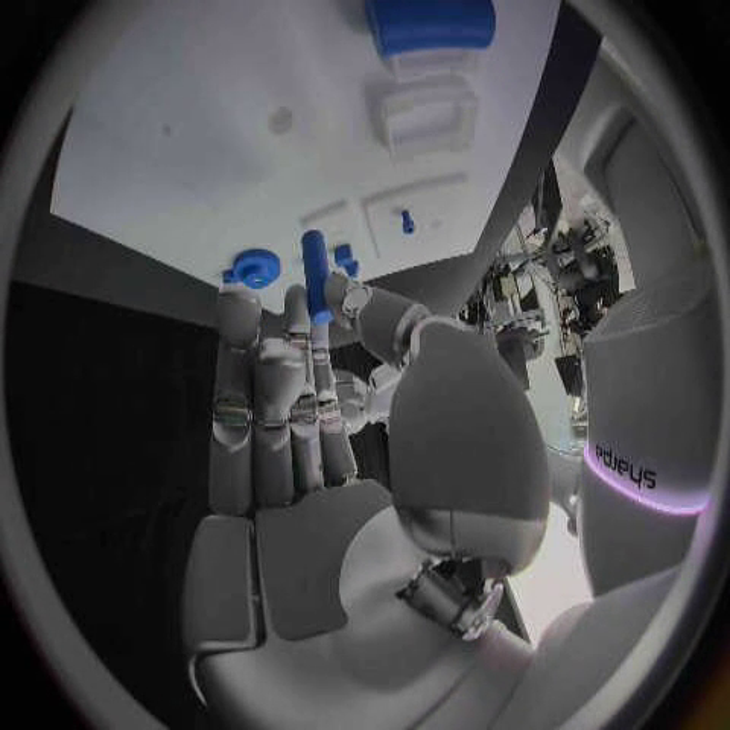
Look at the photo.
In this image, the depth of pixel (370, 437) is roughly 234.1 centimetres.
Comparing pixel (364, 225) and pixel (502, 344), the more distant object is pixel (502, 344).
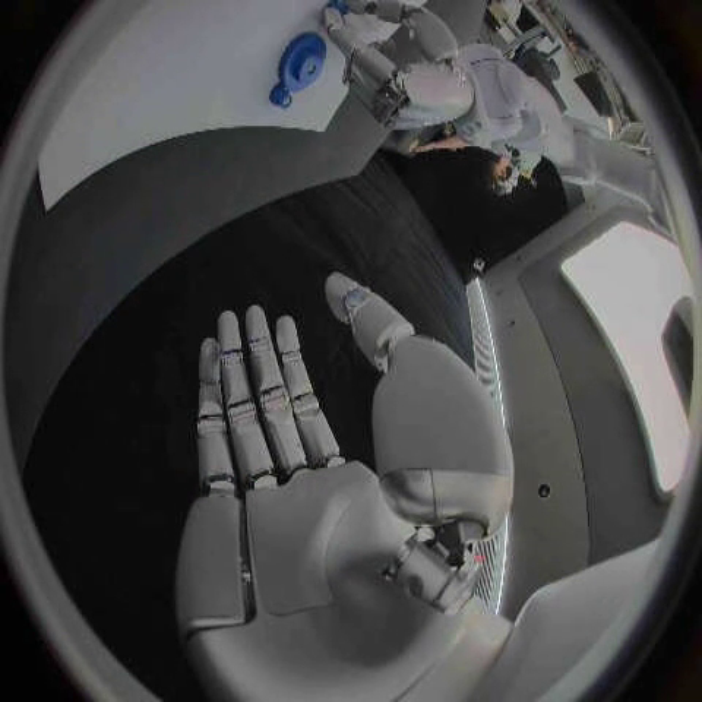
In this image, the depth of pixel (451, 215) is roughly 210.5 centimetres.
Comparing pixel (448, 309) and pixel (448, 218), the more distant object is pixel (448, 218).
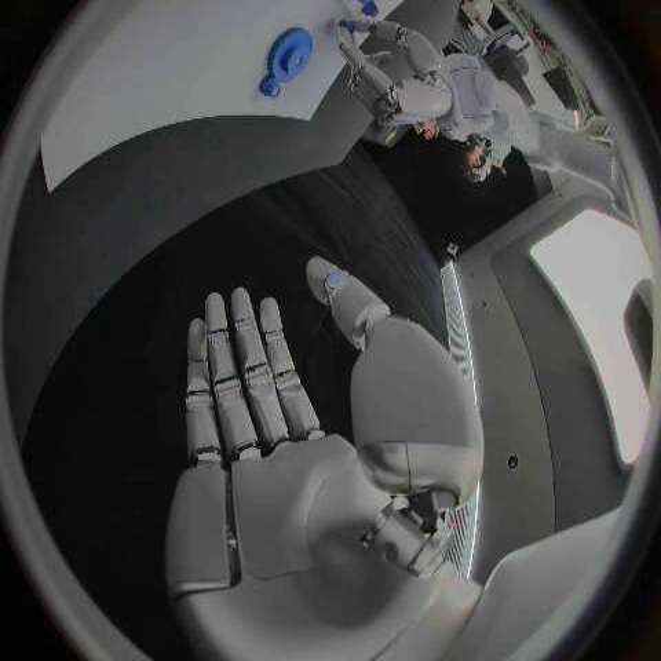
In this image, the depth of pixel (218, 154) is roughly 18.1 centimetres.
Comparing pixel (259, 150) and pixel (490, 267), the more distant object is pixel (490, 267).
